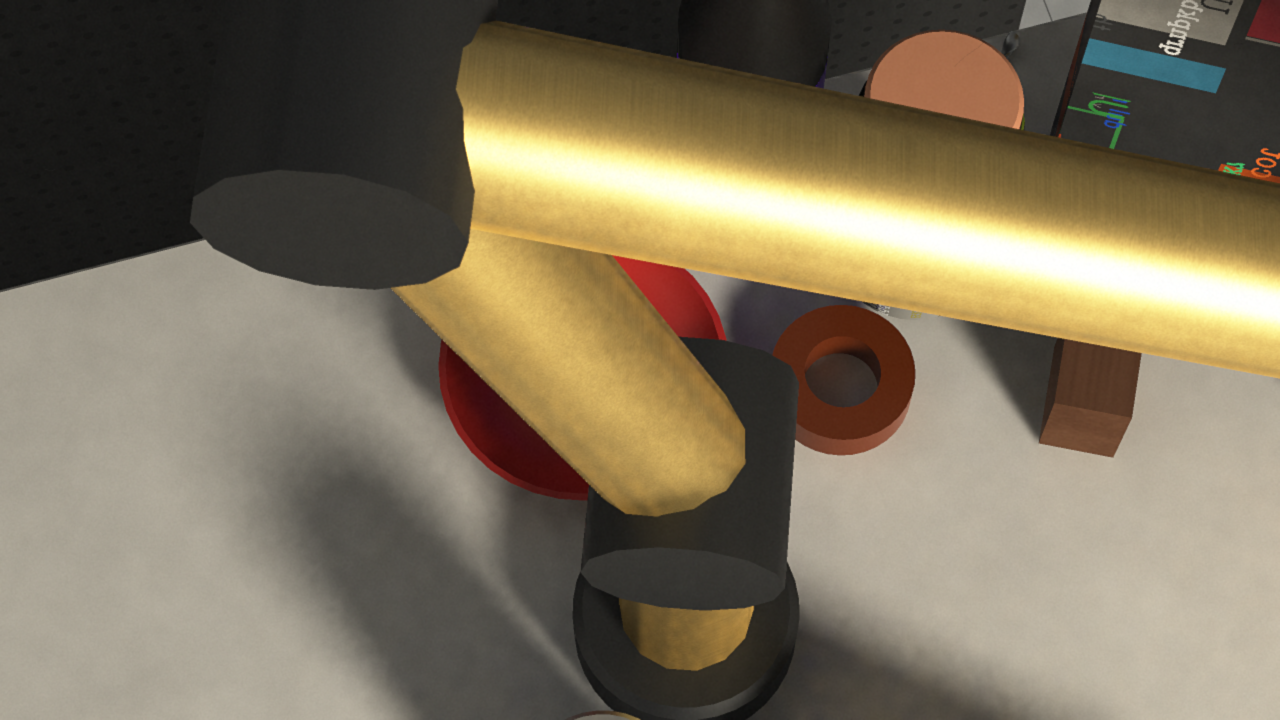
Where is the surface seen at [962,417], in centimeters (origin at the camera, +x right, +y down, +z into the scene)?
(13.6, 2.4, 111.7)

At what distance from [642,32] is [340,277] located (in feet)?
3.388

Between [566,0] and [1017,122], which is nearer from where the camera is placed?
[1017,122]

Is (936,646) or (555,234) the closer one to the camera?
(555,234)

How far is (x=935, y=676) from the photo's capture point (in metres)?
1.075

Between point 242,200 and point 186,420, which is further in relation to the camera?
point 186,420

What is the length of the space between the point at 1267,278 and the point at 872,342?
0.408 meters

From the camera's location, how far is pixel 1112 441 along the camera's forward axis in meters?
1.094

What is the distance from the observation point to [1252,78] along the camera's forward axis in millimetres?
979

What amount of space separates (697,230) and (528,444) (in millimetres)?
447

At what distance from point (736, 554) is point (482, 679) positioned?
0.788ft

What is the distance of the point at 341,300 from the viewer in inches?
44.84

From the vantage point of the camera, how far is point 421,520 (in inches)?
43.36

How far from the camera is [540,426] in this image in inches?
31.59

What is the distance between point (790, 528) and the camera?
1.099 metres

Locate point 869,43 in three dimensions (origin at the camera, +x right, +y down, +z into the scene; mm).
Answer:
(156, -215, 1793)

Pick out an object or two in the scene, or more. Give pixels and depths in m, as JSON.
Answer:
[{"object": "block", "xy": [1089, 397], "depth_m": 1.070}]

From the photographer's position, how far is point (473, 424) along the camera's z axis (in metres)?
1.100
